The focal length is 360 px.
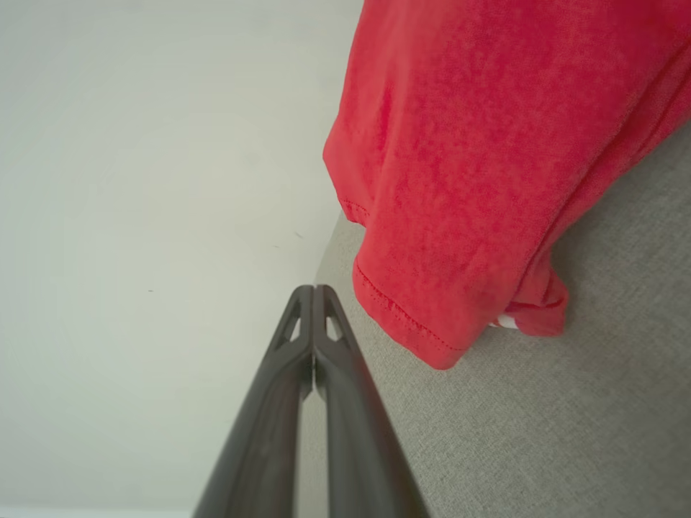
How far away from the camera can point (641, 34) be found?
0.318 ft

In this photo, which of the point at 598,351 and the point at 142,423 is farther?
the point at 142,423

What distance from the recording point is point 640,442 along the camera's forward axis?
0.117 metres

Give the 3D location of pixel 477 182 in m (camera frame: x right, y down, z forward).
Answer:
(0.048, -0.028, 0.131)

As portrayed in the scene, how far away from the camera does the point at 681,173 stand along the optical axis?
0.394 ft

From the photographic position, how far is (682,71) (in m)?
0.096

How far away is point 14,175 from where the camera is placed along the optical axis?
0.490 metres

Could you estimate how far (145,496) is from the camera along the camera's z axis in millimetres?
932

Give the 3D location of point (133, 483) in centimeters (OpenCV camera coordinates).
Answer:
(-55.9, 59.4, 88.8)

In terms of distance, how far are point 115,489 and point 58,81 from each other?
0.926 metres

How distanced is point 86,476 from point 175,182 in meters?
0.749

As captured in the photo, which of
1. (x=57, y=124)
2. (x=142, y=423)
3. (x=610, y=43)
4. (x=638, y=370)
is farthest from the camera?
(x=142, y=423)

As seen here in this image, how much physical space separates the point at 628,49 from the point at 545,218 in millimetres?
51

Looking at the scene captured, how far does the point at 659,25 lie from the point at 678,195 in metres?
0.055

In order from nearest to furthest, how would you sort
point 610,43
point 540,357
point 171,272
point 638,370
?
point 610,43 → point 638,370 → point 540,357 → point 171,272

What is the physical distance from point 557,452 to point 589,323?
0.052 m

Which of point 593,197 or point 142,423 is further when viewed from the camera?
point 142,423

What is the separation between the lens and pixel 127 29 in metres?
0.432

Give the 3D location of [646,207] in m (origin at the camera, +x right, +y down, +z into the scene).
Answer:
(0.106, -0.018, 0.128)

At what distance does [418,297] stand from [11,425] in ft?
3.065

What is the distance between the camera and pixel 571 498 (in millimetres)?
132

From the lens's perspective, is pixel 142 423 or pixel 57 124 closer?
pixel 57 124

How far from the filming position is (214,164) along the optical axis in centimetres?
53.9
